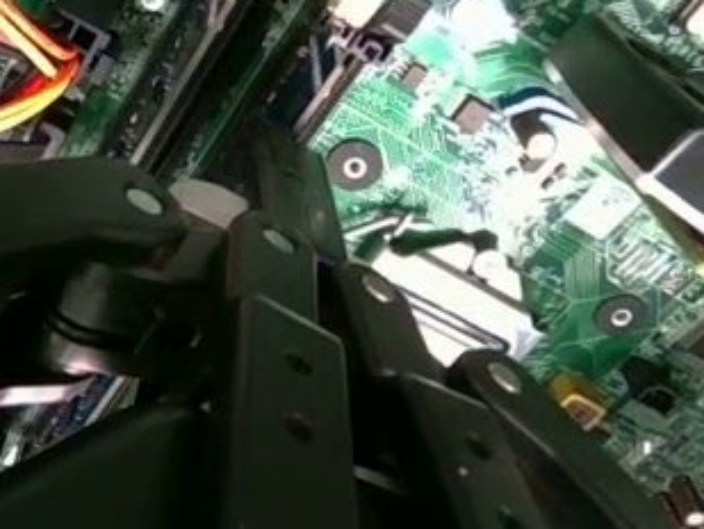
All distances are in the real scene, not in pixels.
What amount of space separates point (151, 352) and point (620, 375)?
0.496 ft

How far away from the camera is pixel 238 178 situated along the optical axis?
153mm

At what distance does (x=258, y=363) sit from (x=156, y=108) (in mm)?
89

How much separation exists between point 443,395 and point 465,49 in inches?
3.76

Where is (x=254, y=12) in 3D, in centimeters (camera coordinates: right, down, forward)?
(-1.8, -4.6, 16.3)

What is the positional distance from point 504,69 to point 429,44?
0.02m

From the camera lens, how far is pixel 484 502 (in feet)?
0.29

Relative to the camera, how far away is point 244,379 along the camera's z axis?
85mm

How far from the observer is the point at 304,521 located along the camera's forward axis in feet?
0.24

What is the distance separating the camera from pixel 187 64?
154 mm

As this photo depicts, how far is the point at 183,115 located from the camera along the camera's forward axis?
0.17 m

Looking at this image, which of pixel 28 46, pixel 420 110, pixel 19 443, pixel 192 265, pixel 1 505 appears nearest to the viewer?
pixel 1 505

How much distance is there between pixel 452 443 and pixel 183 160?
107mm

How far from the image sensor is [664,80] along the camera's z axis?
13.0 cm

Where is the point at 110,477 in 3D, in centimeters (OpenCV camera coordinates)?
(-2.1, 1.8, 7.5)

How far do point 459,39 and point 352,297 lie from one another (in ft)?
0.25

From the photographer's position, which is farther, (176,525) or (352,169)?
(352,169)

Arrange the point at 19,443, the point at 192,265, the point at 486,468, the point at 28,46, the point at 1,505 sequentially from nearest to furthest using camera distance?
1. the point at 1,505
2. the point at 486,468
3. the point at 192,265
4. the point at 28,46
5. the point at 19,443

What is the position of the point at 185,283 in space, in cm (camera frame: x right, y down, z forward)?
(-2.1, 0.2, 11.0)

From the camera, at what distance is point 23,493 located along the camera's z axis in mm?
69

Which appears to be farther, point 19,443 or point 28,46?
point 19,443

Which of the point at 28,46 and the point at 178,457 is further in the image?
the point at 28,46

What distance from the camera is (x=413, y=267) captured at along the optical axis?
203mm
